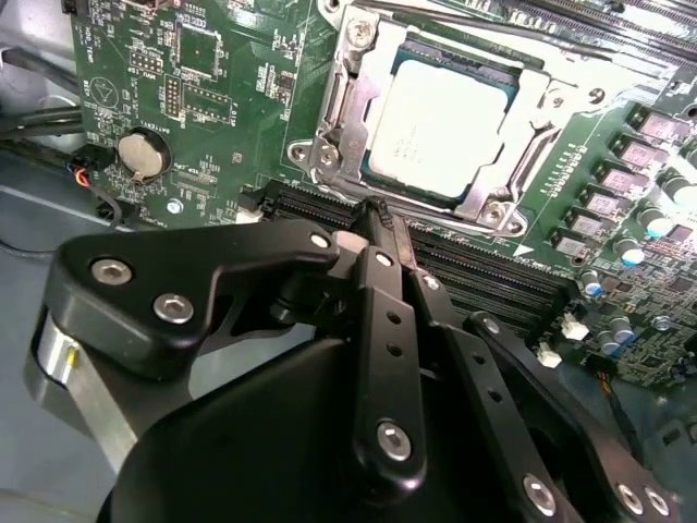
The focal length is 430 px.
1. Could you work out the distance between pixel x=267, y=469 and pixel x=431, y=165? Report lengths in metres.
0.129 metres
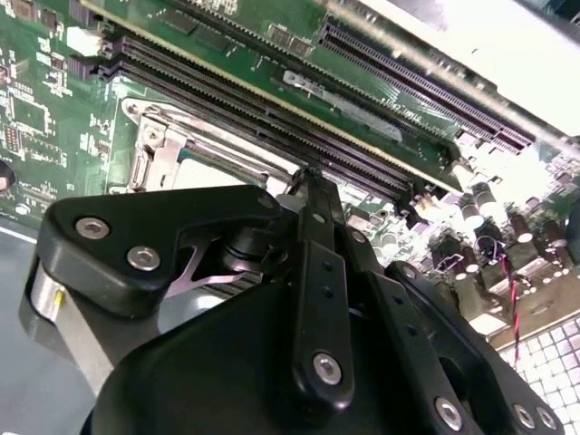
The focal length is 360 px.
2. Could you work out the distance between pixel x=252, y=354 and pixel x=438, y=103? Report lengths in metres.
0.109 metres
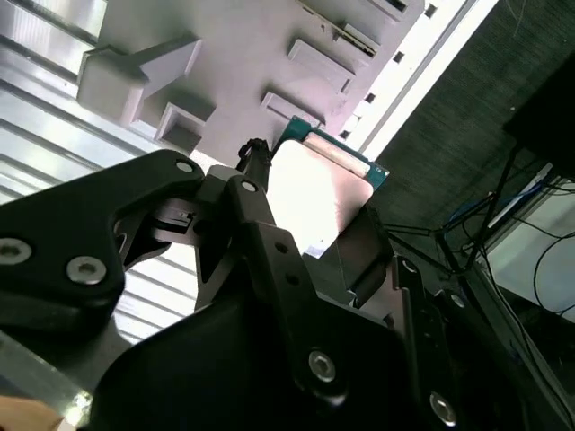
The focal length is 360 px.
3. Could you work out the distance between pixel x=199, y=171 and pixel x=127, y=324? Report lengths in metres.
0.462 metres
